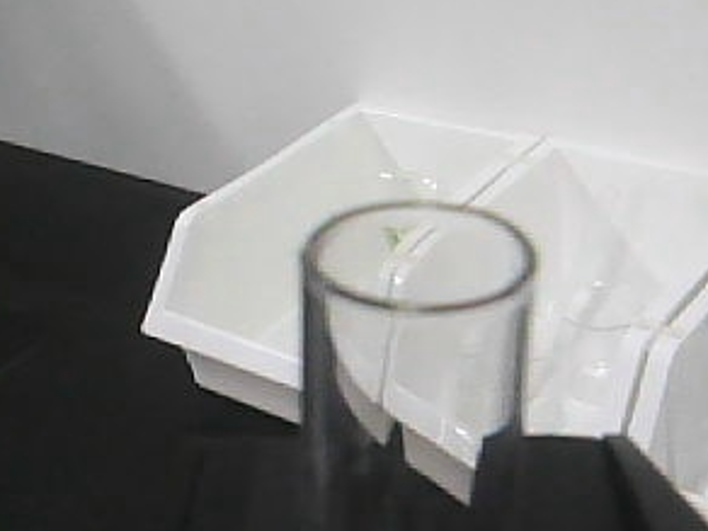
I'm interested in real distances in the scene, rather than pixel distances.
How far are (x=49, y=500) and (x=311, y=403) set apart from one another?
64.2 cm

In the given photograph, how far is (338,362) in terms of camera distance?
104 millimetres

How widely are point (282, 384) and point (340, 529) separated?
58.5 centimetres

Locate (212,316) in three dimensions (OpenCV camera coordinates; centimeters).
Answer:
(-9.0, 3.3, 77.7)

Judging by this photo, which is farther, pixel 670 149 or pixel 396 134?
pixel 396 134

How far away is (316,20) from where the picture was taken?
0.858m

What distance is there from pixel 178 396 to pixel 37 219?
1.037ft

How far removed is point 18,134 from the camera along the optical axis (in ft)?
3.796

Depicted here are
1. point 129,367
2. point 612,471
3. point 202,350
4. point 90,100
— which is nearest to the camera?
point 612,471

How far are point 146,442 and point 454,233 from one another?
0.657 m

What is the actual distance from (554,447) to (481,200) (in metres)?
0.616

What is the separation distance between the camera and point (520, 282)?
0.108m

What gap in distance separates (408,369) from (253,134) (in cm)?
86.4

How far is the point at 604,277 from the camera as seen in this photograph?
2.583ft

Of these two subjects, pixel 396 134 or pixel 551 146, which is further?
pixel 396 134

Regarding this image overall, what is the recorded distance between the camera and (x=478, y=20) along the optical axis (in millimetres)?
772

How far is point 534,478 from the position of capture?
0.343 feet

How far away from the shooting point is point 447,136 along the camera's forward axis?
0.823 m

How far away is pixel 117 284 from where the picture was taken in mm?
915

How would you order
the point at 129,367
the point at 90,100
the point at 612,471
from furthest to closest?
1. the point at 90,100
2. the point at 129,367
3. the point at 612,471

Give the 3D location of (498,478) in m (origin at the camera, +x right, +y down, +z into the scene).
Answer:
(0.012, 0.018, 0.104)

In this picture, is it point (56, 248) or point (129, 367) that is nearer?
point (129, 367)

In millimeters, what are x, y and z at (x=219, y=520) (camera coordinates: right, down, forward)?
(-11, 21, 102)
